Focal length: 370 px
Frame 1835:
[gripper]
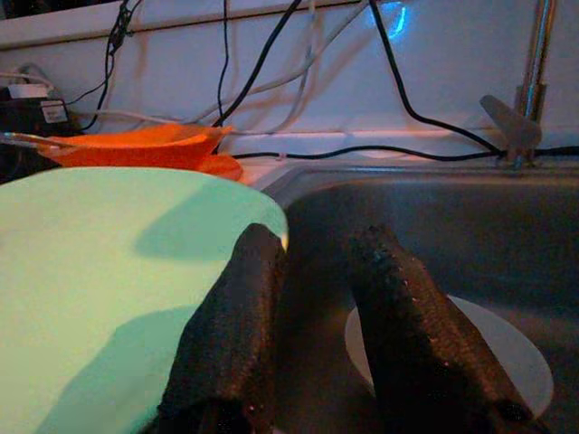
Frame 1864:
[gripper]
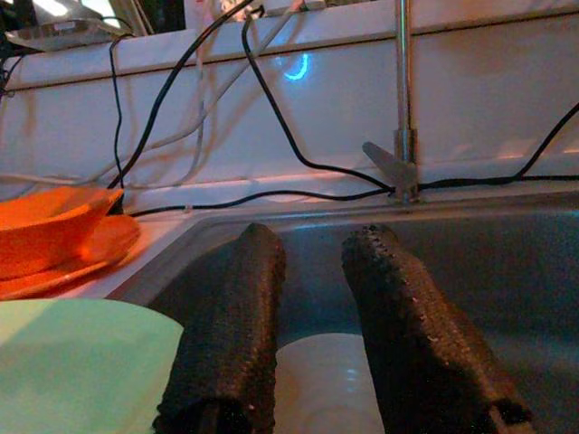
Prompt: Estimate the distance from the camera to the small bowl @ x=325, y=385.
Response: 33.9 cm

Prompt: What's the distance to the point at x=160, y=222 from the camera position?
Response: 47.0 cm

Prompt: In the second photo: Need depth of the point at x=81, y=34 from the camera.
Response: 43.9 cm

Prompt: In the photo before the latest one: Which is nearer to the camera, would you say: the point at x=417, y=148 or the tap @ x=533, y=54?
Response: the tap @ x=533, y=54

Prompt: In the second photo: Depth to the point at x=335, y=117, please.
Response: 47.1 cm

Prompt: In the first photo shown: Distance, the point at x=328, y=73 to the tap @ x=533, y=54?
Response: 23.1 cm

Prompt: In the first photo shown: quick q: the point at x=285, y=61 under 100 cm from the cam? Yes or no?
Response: yes

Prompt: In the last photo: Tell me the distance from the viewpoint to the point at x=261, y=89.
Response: 47.3 cm

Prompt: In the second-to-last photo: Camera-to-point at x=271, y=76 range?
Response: 50.6 cm

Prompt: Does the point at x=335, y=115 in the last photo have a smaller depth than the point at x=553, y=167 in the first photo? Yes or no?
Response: no

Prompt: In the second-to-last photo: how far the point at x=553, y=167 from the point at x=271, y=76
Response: 36.2 cm

